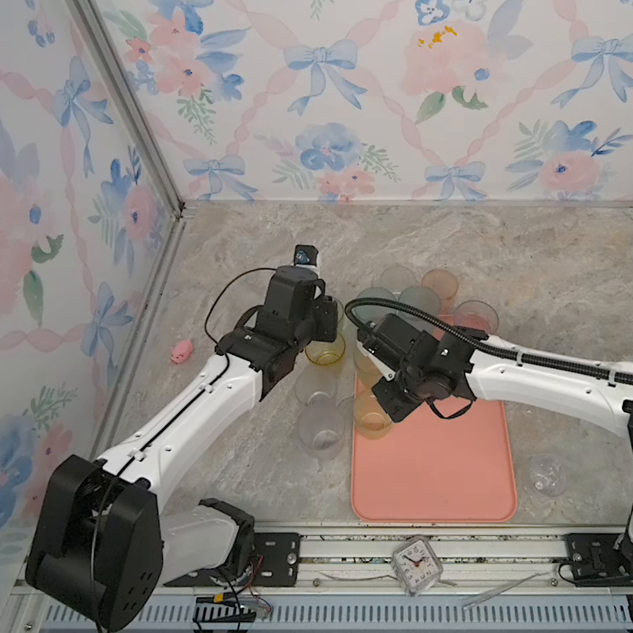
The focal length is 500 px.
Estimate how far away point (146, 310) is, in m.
1.096
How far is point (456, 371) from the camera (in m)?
0.581
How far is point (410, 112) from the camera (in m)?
1.096
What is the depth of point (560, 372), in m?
0.523
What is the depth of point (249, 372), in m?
0.565
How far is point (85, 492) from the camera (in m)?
0.446
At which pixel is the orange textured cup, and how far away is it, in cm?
(440, 281), 103.7 cm
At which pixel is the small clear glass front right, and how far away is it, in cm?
(548, 477), 82.2 cm
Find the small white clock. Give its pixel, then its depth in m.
(417, 562), 0.736 m
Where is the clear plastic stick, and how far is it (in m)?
(536, 575), 0.747 m
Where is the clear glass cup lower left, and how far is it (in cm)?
(321, 427), 88.6 cm
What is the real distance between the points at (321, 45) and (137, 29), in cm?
34.4
